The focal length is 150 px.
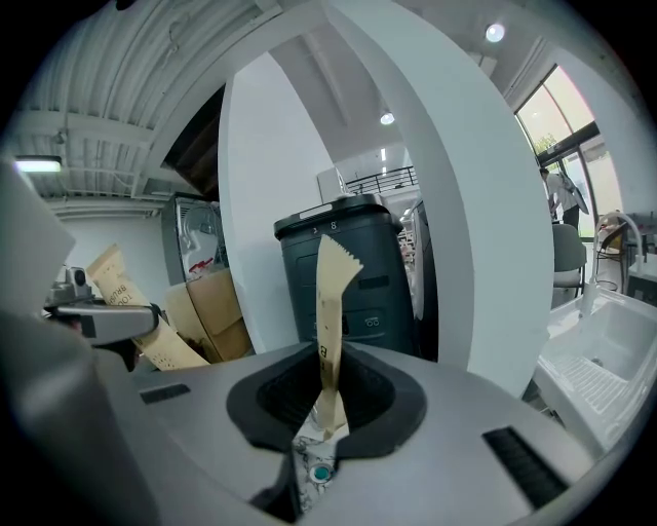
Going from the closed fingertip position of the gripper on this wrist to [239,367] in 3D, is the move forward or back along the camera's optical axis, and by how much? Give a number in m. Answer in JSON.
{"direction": "back", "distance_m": 0.048}

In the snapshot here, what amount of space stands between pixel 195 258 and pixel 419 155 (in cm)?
162.5

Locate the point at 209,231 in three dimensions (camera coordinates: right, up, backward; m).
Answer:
(-1.181, 0.315, -1.263)

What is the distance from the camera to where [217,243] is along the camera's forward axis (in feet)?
4.327

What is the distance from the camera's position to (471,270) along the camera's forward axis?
198 millimetres

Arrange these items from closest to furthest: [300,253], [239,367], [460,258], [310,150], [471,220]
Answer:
[239,367] < [471,220] < [460,258] < [300,253] < [310,150]

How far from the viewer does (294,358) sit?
8.3cm

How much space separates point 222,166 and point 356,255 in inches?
32.36

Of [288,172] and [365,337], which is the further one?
[288,172]

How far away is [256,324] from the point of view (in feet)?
2.236

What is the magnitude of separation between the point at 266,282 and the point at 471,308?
0.838 metres

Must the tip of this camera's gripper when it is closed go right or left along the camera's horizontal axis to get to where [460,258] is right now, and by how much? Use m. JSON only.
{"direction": "right", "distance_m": 0.242}

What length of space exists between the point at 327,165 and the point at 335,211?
8.226ft

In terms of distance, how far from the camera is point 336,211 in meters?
0.522

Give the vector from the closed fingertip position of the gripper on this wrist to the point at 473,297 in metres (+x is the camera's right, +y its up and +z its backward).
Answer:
(0.239, -0.001, -0.091)

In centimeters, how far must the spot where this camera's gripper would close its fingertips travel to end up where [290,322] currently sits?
90.9

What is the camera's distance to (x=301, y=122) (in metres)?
1.629

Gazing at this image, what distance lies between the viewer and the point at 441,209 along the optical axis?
27.7 cm

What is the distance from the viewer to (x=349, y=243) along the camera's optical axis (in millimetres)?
577

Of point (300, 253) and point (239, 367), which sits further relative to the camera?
point (300, 253)

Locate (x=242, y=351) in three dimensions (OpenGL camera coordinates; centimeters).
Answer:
(-47.6, -47.1, -69.9)

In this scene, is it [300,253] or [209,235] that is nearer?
[300,253]

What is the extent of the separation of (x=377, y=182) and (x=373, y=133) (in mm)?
1706

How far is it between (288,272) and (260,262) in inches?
8.21

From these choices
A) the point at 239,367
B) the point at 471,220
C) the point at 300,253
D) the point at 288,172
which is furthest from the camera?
the point at 288,172

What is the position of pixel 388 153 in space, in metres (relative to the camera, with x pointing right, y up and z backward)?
(2.023, 3.925, -4.633)

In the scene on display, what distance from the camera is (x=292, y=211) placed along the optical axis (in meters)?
1.154
